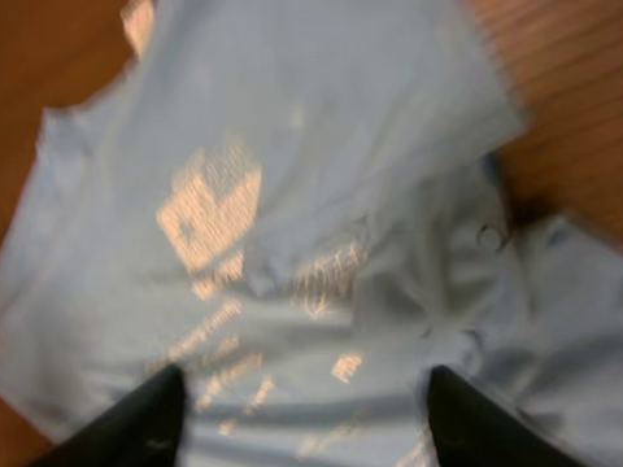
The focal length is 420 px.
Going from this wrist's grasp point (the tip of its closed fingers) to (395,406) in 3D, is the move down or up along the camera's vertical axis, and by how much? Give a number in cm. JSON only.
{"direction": "down", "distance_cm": 7.4}

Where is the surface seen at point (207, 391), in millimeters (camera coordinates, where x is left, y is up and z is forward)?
(81, -122, 325)

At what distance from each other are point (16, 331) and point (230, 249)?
27.5cm

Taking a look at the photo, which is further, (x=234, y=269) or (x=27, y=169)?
(x=27, y=169)

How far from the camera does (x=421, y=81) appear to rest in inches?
8.19

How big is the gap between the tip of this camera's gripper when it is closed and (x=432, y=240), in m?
0.152

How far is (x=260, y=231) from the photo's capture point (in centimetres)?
26.6

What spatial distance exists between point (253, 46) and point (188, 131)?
0.068 m

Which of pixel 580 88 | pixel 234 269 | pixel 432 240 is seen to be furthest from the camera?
pixel 234 269

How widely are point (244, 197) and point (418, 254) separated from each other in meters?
0.111

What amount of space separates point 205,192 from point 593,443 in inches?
10.33

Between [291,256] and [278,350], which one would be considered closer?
[291,256]

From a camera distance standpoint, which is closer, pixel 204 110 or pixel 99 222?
pixel 204 110

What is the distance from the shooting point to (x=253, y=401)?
0.310 metres

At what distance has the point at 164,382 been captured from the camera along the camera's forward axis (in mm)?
80

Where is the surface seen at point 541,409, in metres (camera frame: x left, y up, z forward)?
(-0.124, -0.095, 0.228)

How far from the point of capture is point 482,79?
19.8cm

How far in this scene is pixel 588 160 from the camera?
191mm

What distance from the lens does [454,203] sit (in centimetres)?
21.8

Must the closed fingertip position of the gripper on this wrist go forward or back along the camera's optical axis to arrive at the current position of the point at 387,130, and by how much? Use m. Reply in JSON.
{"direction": "forward", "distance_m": 0.126}

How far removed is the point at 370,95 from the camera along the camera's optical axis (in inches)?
8.62

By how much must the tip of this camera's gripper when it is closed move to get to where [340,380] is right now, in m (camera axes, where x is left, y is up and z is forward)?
(-0.021, -0.061, 0.179)

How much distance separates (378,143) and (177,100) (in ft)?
0.429

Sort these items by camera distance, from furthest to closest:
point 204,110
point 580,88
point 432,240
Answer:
point 204,110
point 432,240
point 580,88

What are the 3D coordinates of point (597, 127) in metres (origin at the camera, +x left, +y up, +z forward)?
(-0.127, 0.047, 0.186)

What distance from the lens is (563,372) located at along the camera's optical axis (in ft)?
0.720

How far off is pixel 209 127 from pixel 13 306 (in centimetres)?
28.8
